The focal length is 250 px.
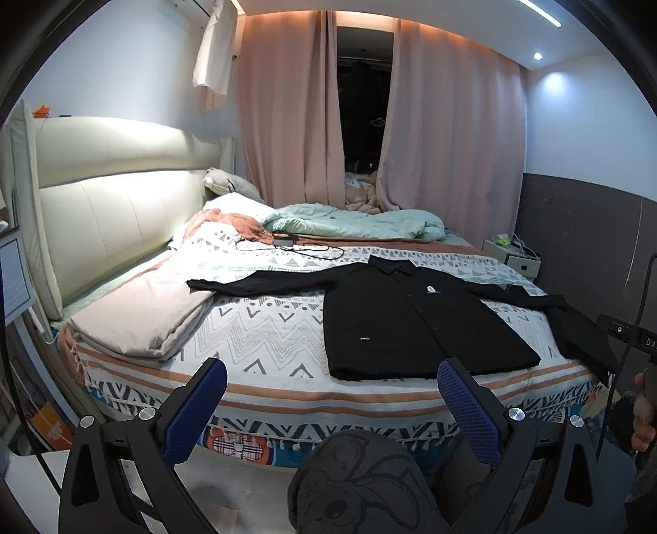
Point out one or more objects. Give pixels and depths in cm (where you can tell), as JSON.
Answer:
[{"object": "patterned bedspread", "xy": [262, 324], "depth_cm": 56.4}, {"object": "folded beige sheet", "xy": [143, 320], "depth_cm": 44.0}, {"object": "green duvet", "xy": [353, 221]}, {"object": "padded headboard", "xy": [111, 213]}, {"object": "charger cable", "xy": [287, 246]}, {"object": "black long-sleeved button shirt", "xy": [410, 324], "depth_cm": 57.8}]

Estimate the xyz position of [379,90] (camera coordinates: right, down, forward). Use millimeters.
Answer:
(510, -1925, 1912)

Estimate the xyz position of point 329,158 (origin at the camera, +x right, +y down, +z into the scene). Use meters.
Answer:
(0.015, -0.932, 1.694)

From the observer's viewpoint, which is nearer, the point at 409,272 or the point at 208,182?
the point at 409,272

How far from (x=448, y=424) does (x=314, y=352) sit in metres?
0.313

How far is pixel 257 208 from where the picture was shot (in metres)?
1.383

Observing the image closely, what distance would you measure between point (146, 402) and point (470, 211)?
2354 mm

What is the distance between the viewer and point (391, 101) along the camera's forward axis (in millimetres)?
1504

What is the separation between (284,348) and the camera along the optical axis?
491 millimetres

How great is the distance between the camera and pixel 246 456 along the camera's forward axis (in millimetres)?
454

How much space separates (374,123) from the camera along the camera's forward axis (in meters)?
2.043

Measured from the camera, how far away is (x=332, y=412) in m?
0.397

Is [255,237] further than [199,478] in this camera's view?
Yes

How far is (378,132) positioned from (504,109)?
4.215ft

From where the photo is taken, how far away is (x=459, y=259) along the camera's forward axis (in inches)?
45.71

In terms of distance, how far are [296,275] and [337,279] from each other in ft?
0.422

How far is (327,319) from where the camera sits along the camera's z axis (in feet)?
1.912
